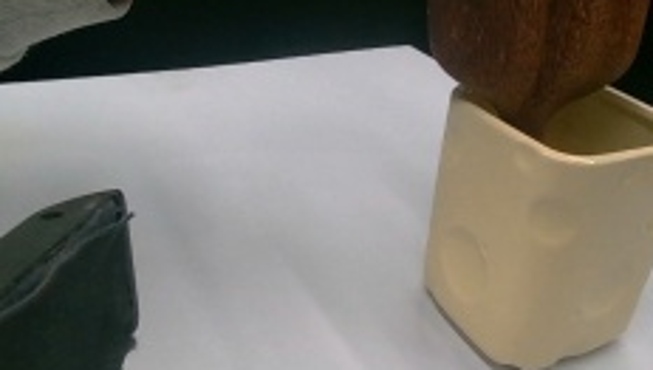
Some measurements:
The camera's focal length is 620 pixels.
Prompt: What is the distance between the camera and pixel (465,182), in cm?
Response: It's roughly 25.6 centimetres from the lens.

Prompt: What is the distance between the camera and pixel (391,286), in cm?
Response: It's roughly 31.7 centimetres from the lens.

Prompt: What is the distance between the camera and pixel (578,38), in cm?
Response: It's roughly 21.7 centimetres from the lens.

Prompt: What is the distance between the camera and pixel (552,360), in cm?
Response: It's roughly 26.0 centimetres from the lens.

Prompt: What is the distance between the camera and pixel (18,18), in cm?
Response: It's roughly 24.8 centimetres from the lens.

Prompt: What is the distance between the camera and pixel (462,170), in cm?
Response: It's roughly 25.7 centimetres from the lens.

